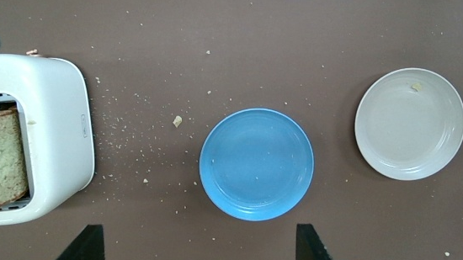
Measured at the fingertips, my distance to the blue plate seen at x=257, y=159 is 420 millimeters.
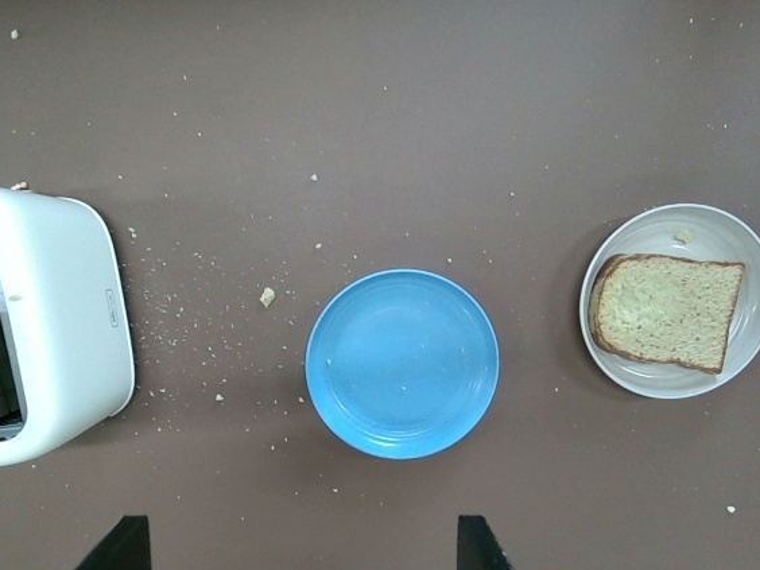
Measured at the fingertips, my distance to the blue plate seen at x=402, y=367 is 395 millimeters.
